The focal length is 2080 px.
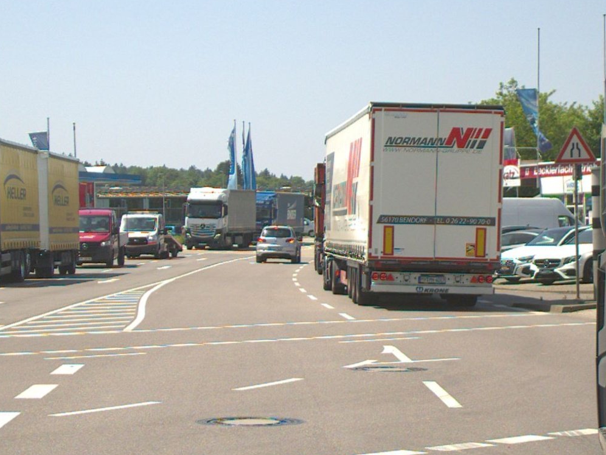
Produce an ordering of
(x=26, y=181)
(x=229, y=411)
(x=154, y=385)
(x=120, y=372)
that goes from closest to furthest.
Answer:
(x=229, y=411), (x=154, y=385), (x=120, y=372), (x=26, y=181)

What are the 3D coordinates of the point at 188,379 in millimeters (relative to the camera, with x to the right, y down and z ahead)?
(-1141, 1497, 20675)

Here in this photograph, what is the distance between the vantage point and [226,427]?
51.3ft

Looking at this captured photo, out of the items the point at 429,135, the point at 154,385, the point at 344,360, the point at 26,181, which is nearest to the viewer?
the point at 154,385

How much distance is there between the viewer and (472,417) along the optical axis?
16486mm

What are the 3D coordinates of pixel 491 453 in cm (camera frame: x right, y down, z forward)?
(128, 152, 1411)

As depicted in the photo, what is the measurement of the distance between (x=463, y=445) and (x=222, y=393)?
474 centimetres

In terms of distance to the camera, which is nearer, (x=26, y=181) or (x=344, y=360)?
(x=344, y=360)

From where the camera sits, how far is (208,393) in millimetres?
18966

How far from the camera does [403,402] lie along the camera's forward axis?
59.1 feet

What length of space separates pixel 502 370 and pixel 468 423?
19.0ft

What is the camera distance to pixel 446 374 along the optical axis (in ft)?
68.4

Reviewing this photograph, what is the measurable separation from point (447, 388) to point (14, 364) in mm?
5464

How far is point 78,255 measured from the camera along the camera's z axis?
69.4m

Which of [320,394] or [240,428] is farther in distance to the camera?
[320,394]

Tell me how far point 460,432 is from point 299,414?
1.73 meters

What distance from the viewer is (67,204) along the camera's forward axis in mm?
66370

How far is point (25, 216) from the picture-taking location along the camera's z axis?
57606mm

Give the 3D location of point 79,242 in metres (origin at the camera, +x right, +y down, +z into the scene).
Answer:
(-7.36, 0.49, 68.46)

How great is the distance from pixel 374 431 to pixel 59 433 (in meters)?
2.33

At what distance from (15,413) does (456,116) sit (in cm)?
2315

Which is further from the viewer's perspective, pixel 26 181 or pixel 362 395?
pixel 26 181

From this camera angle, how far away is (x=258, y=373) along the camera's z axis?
21.3 m
